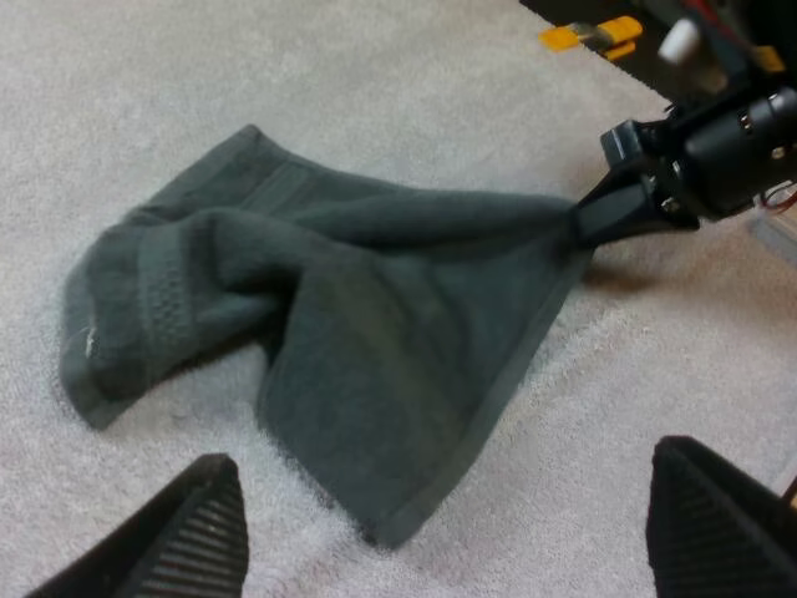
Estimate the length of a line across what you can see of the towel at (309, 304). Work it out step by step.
Physical size: about 25.2 cm
Opposite edges: (118, 225), (515, 389)
Apparent size = sqrt((515 - 118)^2 + (389 - 225)^2) = 430 px
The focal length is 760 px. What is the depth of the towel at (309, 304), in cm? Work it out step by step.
Depth = focal length * physical size / apparent size = 760 * 25.2 / 430 = 44.5 cm
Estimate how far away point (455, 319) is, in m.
0.472
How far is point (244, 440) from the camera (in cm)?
39.9
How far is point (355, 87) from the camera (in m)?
0.613
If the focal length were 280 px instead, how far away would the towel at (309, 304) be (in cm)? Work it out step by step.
Depth = focal length * physical size / apparent size = 280 * 25.2 / 430 = 16.4 cm
